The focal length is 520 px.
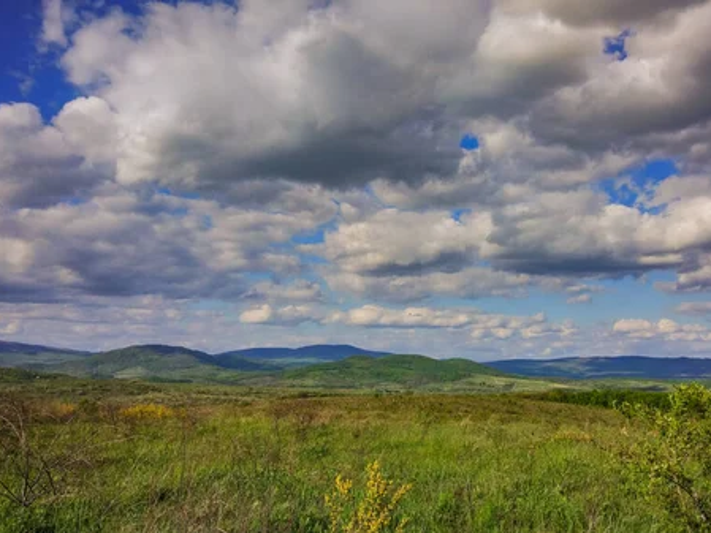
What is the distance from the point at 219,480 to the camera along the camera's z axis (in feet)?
31.3

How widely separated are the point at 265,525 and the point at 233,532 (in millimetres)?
770

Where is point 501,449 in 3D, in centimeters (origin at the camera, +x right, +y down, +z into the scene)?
(398, 504, 1393)

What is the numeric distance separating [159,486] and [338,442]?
8.42 meters

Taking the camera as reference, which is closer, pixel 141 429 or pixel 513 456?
pixel 513 456

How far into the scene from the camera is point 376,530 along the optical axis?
5285 mm

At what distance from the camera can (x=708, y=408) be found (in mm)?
6578

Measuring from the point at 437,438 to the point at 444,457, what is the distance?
3207mm

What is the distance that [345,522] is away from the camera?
279 inches

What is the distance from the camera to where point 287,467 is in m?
11.1

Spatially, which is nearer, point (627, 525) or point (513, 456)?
point (627, 525)

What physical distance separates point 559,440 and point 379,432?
19.7 ft

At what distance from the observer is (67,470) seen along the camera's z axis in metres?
8.26

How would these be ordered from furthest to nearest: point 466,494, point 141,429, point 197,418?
1. point 197,418
2. point 141,429
3. point 466,494

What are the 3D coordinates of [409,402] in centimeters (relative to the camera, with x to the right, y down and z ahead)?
(347, 870, 3287)

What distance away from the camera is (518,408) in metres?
30.5

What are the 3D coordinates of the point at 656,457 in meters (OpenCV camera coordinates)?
(4.00, 2.56, 6.63)

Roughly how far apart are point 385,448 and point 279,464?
13.9 ft

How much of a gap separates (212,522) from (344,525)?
1.55 meters

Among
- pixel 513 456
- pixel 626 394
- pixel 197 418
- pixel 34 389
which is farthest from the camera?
pixel 626 394

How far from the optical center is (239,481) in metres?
9.06

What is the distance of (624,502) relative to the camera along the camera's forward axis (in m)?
8.44
